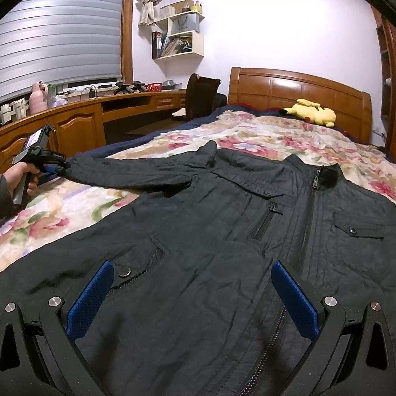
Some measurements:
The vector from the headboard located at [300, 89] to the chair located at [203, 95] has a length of 98cm.
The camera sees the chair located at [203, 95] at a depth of 133cm.
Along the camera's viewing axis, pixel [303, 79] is 142cm out.
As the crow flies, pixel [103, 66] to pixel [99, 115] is 81cm.
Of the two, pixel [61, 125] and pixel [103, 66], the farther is pixel [103, 66].
